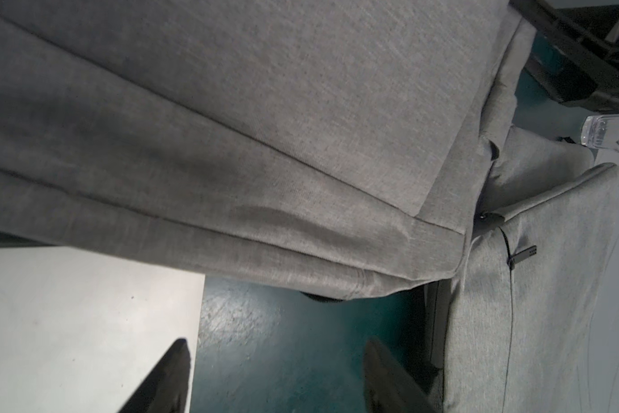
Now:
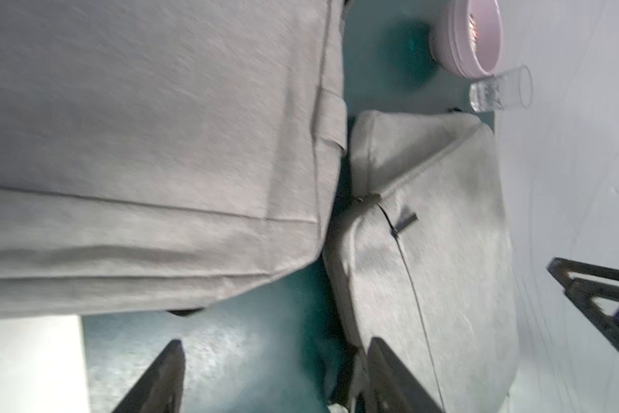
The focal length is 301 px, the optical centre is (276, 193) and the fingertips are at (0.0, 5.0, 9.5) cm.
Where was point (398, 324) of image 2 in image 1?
[487, 357]
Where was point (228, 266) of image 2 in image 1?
[383, 264]
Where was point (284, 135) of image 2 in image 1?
[461, 128]
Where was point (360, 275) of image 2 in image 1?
[467, 298]
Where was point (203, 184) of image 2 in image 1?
[385, 165]
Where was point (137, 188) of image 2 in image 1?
[330, 154]
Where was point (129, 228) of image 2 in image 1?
[308, 198]
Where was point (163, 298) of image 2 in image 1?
[326, 284]
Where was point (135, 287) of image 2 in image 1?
[306, 265]
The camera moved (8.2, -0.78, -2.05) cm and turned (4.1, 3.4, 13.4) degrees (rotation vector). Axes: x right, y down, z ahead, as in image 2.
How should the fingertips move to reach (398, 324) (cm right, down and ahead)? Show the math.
Same point in image 1: (487, 357)
Lens distortion: small
Without the rotation = (487, 357) rotated by (-4.1, -3.4, -13.4) degrees = (502, 326)
Disparity in x = 502 - 398 = 104 px
Pixels from centre = 502 - 276 = 226 px
Depth = (focal length * move right - pixels from centre * move ahead) / disparity = (301 * 8.2 - 226 * (-2.05)) / 104 = (2468.2 - (-463.3)) / 104 = 2931.5 / 104 = 28.2 cm
Right of the camera ~ 11.5 cm
Down from the camera ~ 11.6 cm
From the fingertips = (right, down, depth) - fingertips = (11.5, 11.6, 28.2) - (0.0, 5.0, 9.5) = (11.5, 6.6, 18.7) cm
Between the fingers? no
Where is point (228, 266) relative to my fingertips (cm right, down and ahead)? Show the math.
Same point in image 1: (383, 264)
Lens distortion: small
Without the rotation = (383, 264) rotated by (-4.1, -3.4, -13.4) degrees = (381, 260)
Disparity in x = 381 - 228 = 153 px
Pixels from centre = 381 - 276 = 105 px
Depth = (focal length * move right - pixels from centre * move ahead) / disparity = (301 * 8.2 - 105 * (-2.05)) / 153 = (2468.2 - (-215.25)) / 153 = 2683.45 / 153 = 17.5 cm
Right of the camera ~ -2.8 cm
Down from the camera ~ 4.0 cm
From the fingertips = (right, down, depth) - fingertips = (-2.8, 4.0, 17.5) - (0.0, 5.0, 9.5) = (-2.8, -1.0, 8.0) cm
Between the fingers? no
